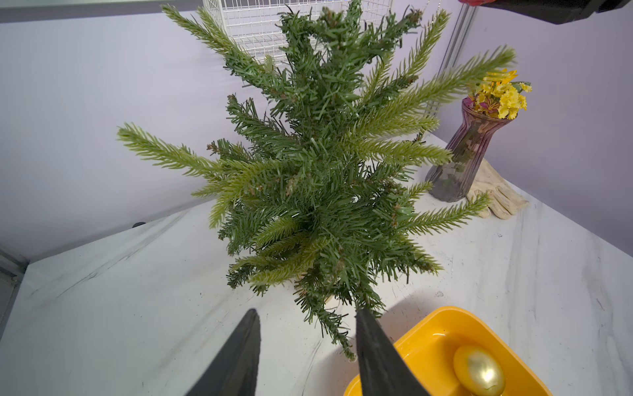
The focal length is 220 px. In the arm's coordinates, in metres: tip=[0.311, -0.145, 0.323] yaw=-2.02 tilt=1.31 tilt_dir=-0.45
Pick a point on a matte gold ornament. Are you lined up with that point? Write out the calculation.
Matte gold ornament: at (478, 369)
Where the gripper would land if it went straight down: below the image
Gap right in the image ≈ 0.220 m
Gap up in the image ≈ 0.036 m
Image right, in the arm's axes = (cos(yaw), sin(yaw)) = (cos(-2.02), sin(-2.02)) = (-0.434, -0.901)
Image up, in the arm's axes = (-sin(yaw), cos(yaw)) = (0.901, -0.434)
Move = gap right * image right + gap up * image up = 0.220 * (-0.434, -0.901) + 0.036 * (0.901, -0.434) = (-0.063, -0.214) m
Target = tip + move = (0.311, -0.145) + (-0.063, -0.214) = (0.248, -0.359) m
Length of the move = sqrt((-0.063)^2 + (-0.214)^2) = 0.223 m
Lined up (within 0.02 m)? 0.223 >= 0.02, so no
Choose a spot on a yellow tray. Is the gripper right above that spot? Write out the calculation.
Yellow tray: at (451, 327)
Where the gripper would land if it went straight down: below the image
Gap right in the image ≈ 0.220 m
Gap up in the image ≈ 0.090 m
Image right, in the arm's axes = (cos(yaw), sin(yaw)) = (cos(-2.02), sin(-2.02)) = (-0.434, -0.901)
Image up, in the arm's axes = (-sin(yaw), cos(yaw)) = (0.901, -0.434)
Move = gap right * image right + gap up * image up = 0.220 * (-0.434, -0.901) + 0.090 * (0.901, -0.434) = (-0.014, -0.237) m
Target = tip + move = (0.311, -0.145) + (-0.014, -0.237) = (0.297, -0.382) m
Length of the move = sqrt((-0.014)^2 + (-0.237)^2) = 0.237 m
Lined up (within 0.02 m)? 0.237 >= 0.02, so no
